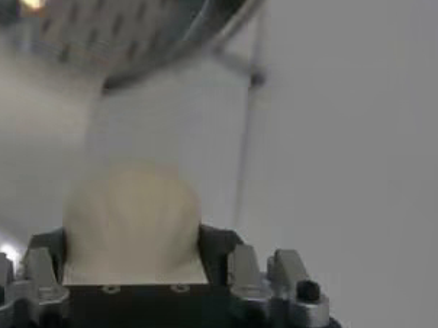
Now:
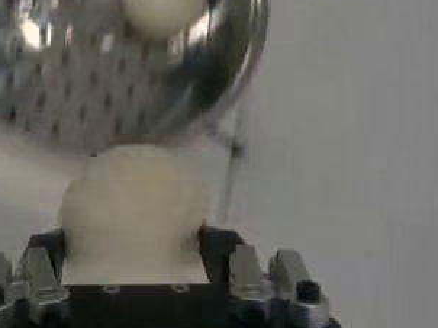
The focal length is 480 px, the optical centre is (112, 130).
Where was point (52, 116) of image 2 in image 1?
[59, 42]
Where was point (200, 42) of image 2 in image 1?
out of view
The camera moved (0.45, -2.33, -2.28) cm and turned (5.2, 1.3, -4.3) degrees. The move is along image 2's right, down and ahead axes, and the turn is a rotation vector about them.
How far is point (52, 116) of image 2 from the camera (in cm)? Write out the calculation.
Same point in image 1: (59, 42)
Lens distortion: small
Corrected for the turn = (59, 42) rotated by (-5.2, -1.3, 4.3) degrees = (54, 82)
Disparity in y = 82 - 116 = -34 px
Pixels from centre = 82 - 130 = -48 px
Depth = (focal length × move down - pixels from centre × move ahead) / disparity = (480 × (-2.33) - (-48) × (-2.28)) / (-34) = (-1118.4 - 109.44) / (-34) = -1227.84 / (-34) = 36.1 cm
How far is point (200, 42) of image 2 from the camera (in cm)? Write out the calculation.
Same point in image 1: out of view, so can't triangulate
Depth ≈ 40.9 cm
